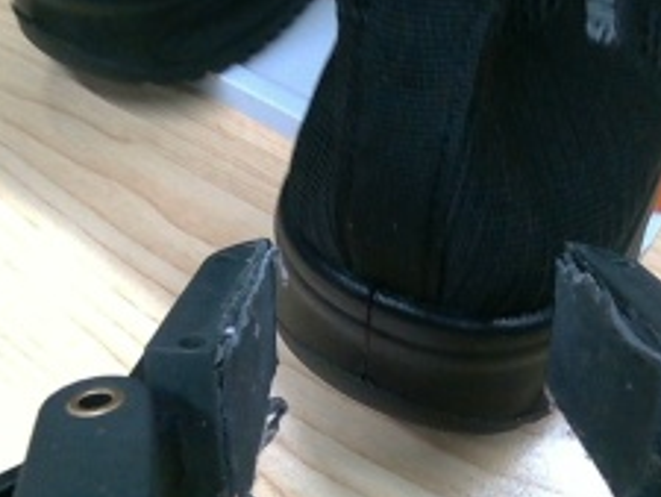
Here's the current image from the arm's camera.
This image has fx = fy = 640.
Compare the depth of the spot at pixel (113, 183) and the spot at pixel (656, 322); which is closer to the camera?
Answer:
The spot at pixel (656, 322) is in front.
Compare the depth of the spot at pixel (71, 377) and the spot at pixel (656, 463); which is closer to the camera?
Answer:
The spot at pixel (656, 463) is in front.
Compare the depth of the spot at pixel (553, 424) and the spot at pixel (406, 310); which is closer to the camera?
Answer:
The spot at pixel (406, 310) is in front.
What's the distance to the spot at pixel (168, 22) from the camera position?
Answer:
Roughly 0.202 m.
